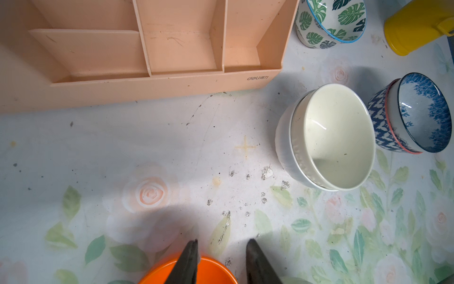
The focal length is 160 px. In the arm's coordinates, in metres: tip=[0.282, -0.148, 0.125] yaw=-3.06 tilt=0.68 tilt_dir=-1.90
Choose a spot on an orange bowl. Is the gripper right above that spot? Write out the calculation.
Orange bowl: pixel (213, 272)
Spot straight below the gripper: (196, 205)
Error right in the picture ≈ 0.011 m
Error up in the picture ≈ -0.051 m
Picture right, in the arm's axes = (cos(yaw), sin(yaw)) = (cos(-3.06), sin(-3.06)) = (-0.997, -0.082)
Picture up, in the arm's axes = (-sin(yaw), cos(yaw)) = (0.082, -0.997)
Move = error right × picture right + error up × picture up = 0.011 × (-0.997, -0.082) + (-0.051) × (0.082, -0.997) = (-0.015, 0.050) m
New position = tip + move = (0.282, -0.148) + (-0.015, 0.050) = (0.267, -0.098) m
Length of the move = √((-0.015)² + 0.050²) = 0.052 m
Lined up (within 0.02 m)? 0.052 ≥ 0.02, so no
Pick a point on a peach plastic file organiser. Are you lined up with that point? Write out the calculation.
Peach plastic file organiser: pixel (166, 48)
Spot straight below the gripper: (196, 205)
Error right in the picture ≈ -0.041 m
Error up in the picture ≈ 0.168 m
Picture right, in the arm's axes = (cos(yaw), sin(yaw)) = (cos(-3.06), sin(-3.06)) = (-0.997, -0.082)
Picture up, in the arm's axes = (-sin(yaw), cos(yaw)) = (0.082, -0.997)
Move = error right × picture right + error up × picture up = -0.041 × (-0.997, -0.082) + 0.168 × (0.082, -0.997) = (0.055, -0.164) m
New position = tip + move = (0.282, -0.148) + (0.055, -0.164) = (0.337, -0.312) m
Length of the move = √(0.055² + (-0.164)²) = 0.173 m
Lined up (within 0.02 m)? 0.173 ≥ 0.02, so no
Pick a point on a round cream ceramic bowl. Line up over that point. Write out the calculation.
Round cream ceramic bowl: pixel (331, 129)
Spot straight below the gripper: (196, 205)
Error right in the picture ≈ 0.177 m
Error up in the picture ≈ 0.092 m
Picture right, in the arm's axes = (cos(yaw), sin(yaw)) = (cos(-3.06), sin(-3.06)) = (-0.997, -0.082)
Picture up, in the arm's axes = (-sin(yaw), cos(yaw)) = (0.082, -0.997)
Move = error right × picture right + error up × picture up = 0.177 × (-0.997, -0.082) + 0.092 × (0.082, -0.997) = (-0.169, -0.106) m
New position = tip + move = (0.282, -0.148) + (-0.169, -0.106) = (0.113, -0.254) m
Length of the move = √((-0.169)² + (-0.106)²) = 0.199 m
Lined up already (within 0.02 m)? 0.199 ≥ 0.02, so no
